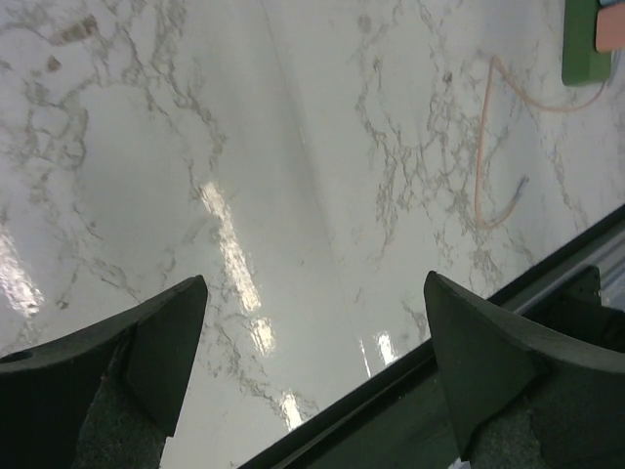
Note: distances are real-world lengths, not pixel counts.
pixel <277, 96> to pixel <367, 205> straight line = 11.0cm
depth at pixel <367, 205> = 31.2cm
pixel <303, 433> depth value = 30.9cm
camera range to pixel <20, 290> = 20.2cm
